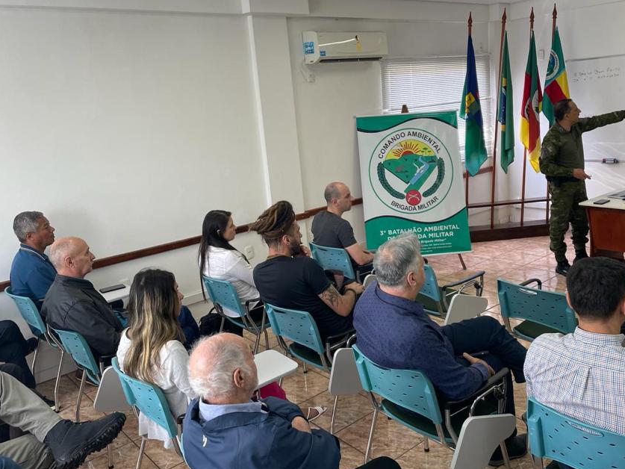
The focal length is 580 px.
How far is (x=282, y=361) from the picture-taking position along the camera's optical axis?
8.52 ft

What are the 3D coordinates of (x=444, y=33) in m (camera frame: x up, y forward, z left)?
(2.46, 7.03, -1.62)

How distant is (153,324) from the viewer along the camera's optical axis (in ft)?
8.28

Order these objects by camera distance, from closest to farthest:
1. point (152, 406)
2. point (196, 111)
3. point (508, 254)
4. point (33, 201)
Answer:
1. point (152, 406)
2. point (33, 201)
3. point (196, 111)
4. point (508, 254)

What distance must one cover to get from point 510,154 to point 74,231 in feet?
16.3

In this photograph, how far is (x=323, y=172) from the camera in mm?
6018

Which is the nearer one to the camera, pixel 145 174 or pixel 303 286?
pixel 303 286

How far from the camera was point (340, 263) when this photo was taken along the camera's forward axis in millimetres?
4326

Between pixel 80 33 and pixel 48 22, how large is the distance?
0.75ft

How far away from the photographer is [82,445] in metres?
2.56

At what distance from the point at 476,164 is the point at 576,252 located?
5.73 feet

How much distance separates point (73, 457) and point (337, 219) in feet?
8.28

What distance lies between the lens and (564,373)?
1911mm

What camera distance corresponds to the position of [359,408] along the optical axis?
3522mm

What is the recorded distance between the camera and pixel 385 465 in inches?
84.3

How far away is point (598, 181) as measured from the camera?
688cm

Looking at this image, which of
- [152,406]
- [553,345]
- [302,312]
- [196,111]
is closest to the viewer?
[553,345]

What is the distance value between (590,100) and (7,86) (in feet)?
19.7

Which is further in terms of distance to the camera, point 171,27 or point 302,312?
point 171,27

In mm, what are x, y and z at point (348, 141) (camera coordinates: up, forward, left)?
(997, 6211, -385)

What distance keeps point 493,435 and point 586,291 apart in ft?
2.43

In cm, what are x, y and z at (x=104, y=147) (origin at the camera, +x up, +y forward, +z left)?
(66, 446, 158)
